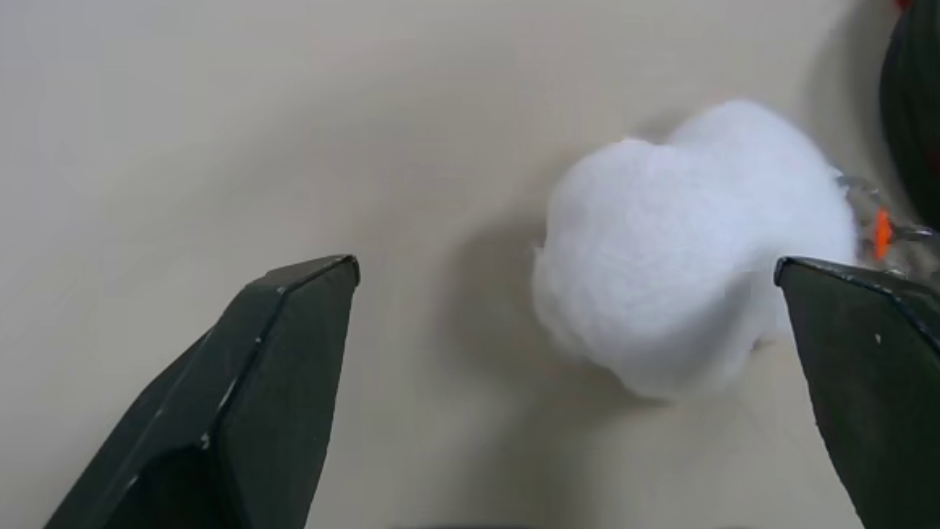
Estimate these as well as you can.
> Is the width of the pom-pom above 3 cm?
Yes
